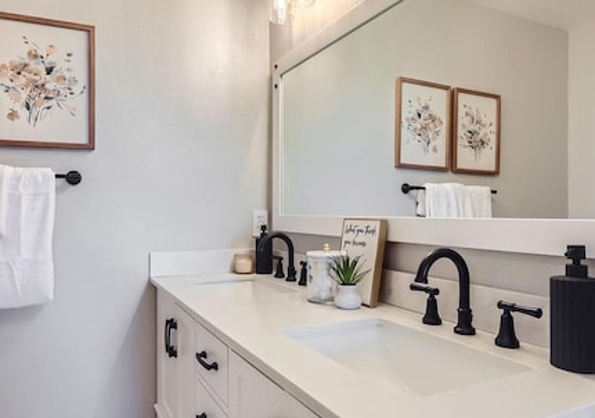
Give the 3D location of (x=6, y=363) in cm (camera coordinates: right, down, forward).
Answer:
(-104, 55, 148)

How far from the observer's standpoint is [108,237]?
1.65 m

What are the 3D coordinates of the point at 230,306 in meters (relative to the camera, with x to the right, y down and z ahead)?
(-0.20, 0.29, 1.26)

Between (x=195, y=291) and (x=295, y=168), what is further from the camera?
(x=295, y=168)

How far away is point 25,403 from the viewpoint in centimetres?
150

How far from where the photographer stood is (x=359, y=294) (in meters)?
1.30

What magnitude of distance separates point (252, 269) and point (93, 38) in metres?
1.11

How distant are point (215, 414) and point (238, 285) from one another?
2.03 feet

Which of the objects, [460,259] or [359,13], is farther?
[359,13]

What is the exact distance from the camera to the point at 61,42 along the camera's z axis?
158 centimetres

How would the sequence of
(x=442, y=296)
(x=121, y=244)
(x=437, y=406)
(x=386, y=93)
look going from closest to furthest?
1. (x=437, y=406)
2. (x=442, y=296)
3. (x=386, y=93)
4. (x=121, y=244)

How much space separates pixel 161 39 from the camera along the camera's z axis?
177 cm

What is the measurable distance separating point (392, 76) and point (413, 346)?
2.61 ft

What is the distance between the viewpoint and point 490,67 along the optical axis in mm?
1089

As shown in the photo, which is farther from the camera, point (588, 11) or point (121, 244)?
point (121, 244)

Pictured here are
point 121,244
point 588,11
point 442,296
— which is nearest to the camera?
point 588,11

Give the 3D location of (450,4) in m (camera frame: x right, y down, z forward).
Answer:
(0.39, -0.53, 1.18)

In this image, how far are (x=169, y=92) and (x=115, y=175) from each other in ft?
1.34

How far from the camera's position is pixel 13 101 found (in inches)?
58.6

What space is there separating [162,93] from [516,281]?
144cm

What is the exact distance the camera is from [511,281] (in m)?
0.98

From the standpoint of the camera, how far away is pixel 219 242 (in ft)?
6.16

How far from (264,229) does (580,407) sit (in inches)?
56.8
